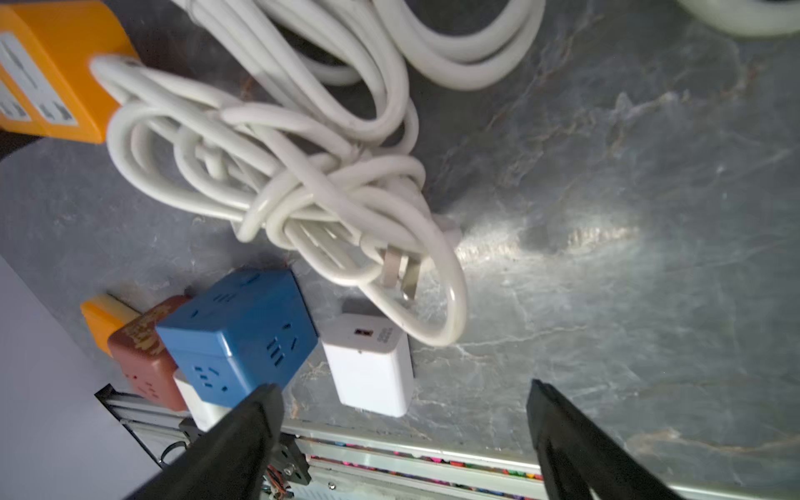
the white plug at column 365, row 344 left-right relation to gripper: left
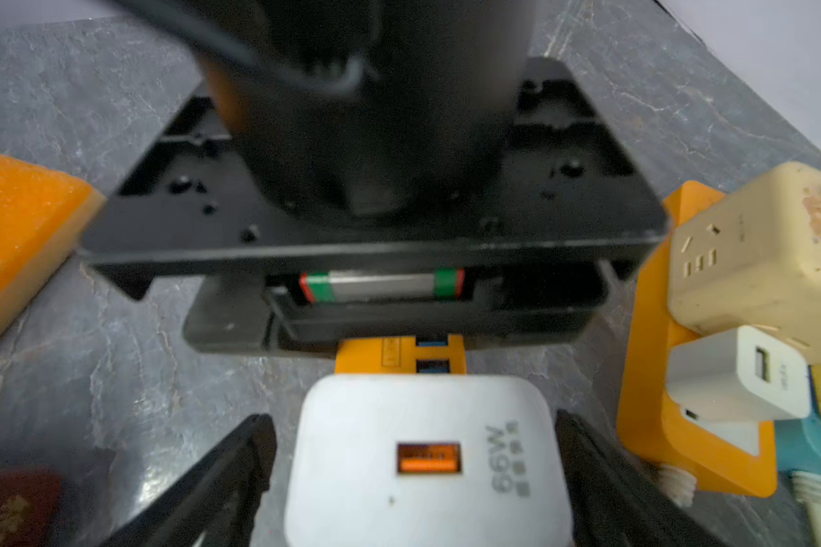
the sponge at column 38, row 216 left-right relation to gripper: left
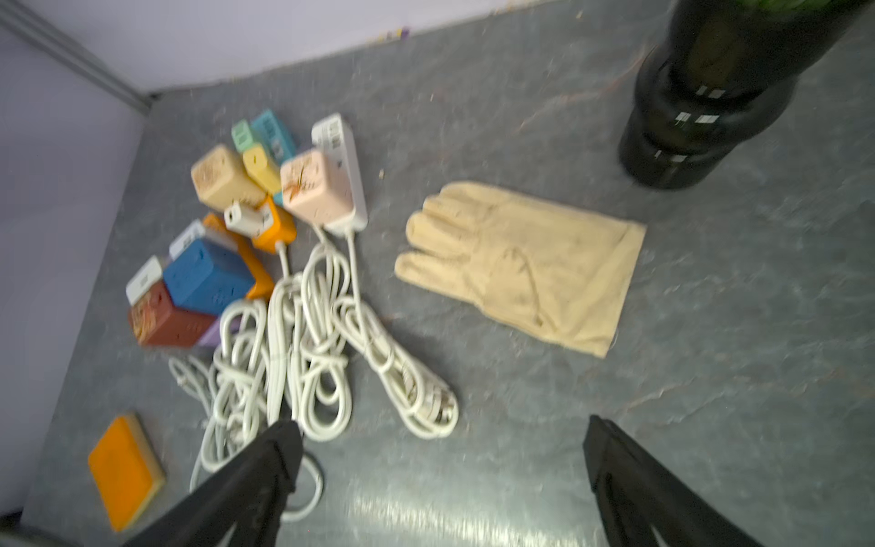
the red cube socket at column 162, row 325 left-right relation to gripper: left
